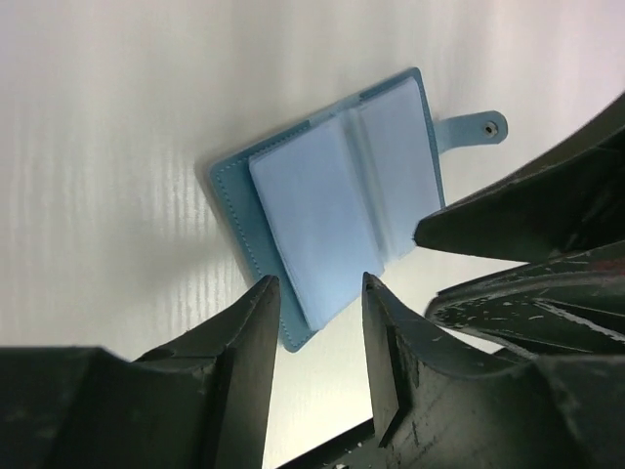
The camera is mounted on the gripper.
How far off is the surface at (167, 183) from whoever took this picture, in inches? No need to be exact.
6 in
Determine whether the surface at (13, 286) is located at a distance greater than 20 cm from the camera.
no
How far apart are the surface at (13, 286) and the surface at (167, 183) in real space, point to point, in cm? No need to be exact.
6 cm
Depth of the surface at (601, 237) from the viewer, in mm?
162 mm
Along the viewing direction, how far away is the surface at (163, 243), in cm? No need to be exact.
15 cm
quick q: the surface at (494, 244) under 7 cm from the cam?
no
